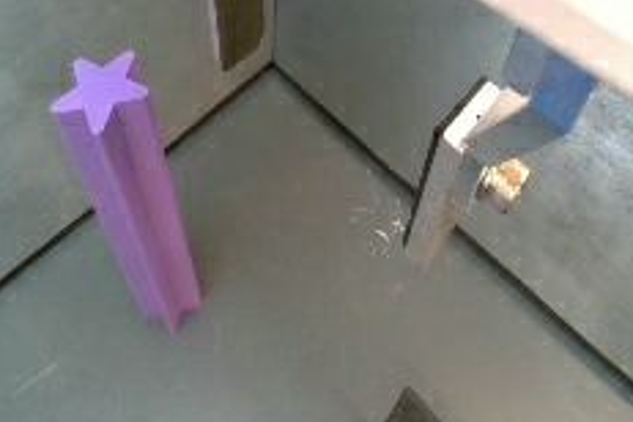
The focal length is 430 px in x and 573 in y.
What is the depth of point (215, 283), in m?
0.323
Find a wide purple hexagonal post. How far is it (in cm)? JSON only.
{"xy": [108, 124], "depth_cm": 18.9}
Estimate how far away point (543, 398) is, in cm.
28.3
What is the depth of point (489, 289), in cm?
32.0
